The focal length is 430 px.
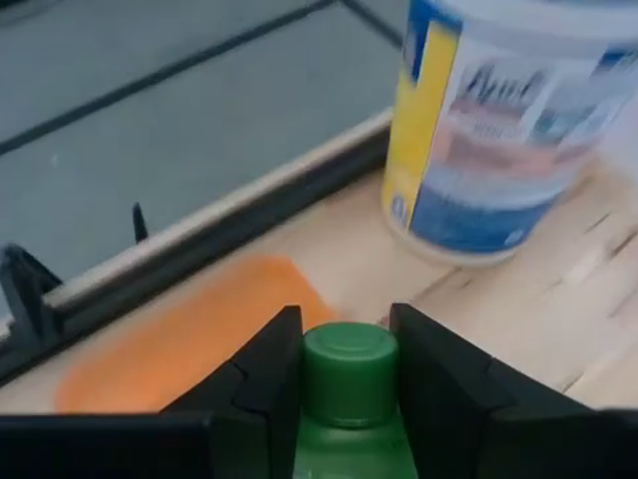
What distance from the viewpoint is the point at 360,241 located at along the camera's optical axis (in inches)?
11.77

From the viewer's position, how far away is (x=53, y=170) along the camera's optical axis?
1530 millimetres

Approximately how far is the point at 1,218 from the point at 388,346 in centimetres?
172.9

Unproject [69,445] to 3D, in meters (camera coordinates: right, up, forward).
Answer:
(-0.020, -0.017, 0.034)

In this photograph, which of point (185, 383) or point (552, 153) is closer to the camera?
point (552, 153)

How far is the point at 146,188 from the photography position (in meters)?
1.473

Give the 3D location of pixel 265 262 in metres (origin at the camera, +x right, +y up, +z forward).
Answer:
(-0.037, -0.016, 0.293)

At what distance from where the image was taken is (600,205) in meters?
0.308

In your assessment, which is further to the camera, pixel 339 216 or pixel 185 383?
pixel 339 216

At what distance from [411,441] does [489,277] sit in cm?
21.6

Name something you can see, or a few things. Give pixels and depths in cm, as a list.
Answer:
- green bottle (348, 386): 8.4 cm

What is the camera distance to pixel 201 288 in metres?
0.285

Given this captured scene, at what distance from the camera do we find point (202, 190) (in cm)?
145.7

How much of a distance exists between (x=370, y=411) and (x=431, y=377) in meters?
0.016

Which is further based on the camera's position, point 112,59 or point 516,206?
point 112,59

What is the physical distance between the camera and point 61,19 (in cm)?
202.6

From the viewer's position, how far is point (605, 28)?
5.50 inches

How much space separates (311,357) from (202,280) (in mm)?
217
